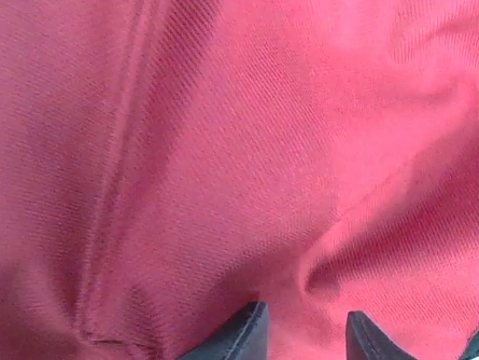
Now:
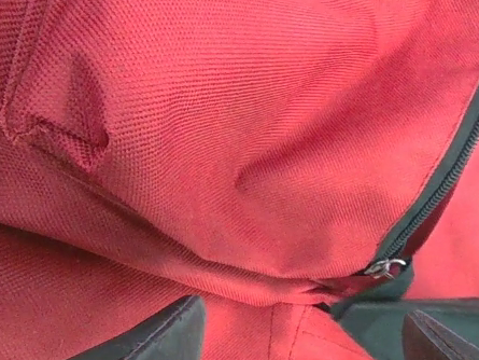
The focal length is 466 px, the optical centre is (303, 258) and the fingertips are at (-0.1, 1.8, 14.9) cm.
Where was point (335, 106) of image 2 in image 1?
[417, 200]
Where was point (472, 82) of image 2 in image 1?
out of view
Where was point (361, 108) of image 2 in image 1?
[449, 202]
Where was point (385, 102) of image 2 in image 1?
[478, 195]
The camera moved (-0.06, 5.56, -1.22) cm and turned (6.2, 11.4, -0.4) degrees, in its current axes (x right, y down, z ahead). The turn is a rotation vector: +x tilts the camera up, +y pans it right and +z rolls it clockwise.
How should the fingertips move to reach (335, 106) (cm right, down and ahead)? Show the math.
In image 1: (417, 200)
Lens distortion: small
With the camera's turn undone = (417, 200) rotated by (-6.2, -11.4, 0.4) degrees = (322, 252)
Parallax in y = 252 - 106 = 146 px
Pixels from centre = 252 - 258 = -6 px
Depth = (focal length * move down - pixels from centre * move ahead) / parallax = (466 * 5.56 - (-6) * (-1.22)) / 146 = (2590.96 - 7.32) / 146 = 2583.64 / 146 = 17.7 cm
Right of the camera = (x - centre x) * depth / focal length = (335 - 303) * 17.7 / 466 = 1.2 cm
Down from the camera = (y - centre y) * depth / focal length = (106 - 258) * 17.7 / 466 = -5.8 cm
Offset = (right, down, depth) - fingertips = (1.2, -5.8, 17.7) - (-0.1, 1.8, 14.9) = (1.3, -7.6, 2.8) cm
Between the fingers? no
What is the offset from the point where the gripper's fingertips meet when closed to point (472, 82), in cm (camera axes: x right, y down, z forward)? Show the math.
In image 1: out of view, so can't triangulate
Estimated depth ~ 18.4 cm
Right of the camera = (x - centre x) * depth / focal length = (472 - 303) * 18.4 / 466 = 6.7 cm
Down from the camera = (y - centre y) * depth / focal length = (82 - 258) * 18.4 / 466 = -6.9 cm
Offset = (right, down, depth) - fingertips = (6.7, -6.9, 18.4) - (-0.1, 1.8, 14.9) = (6.8, -8.7, 3.5) cm
Between the fingers? no
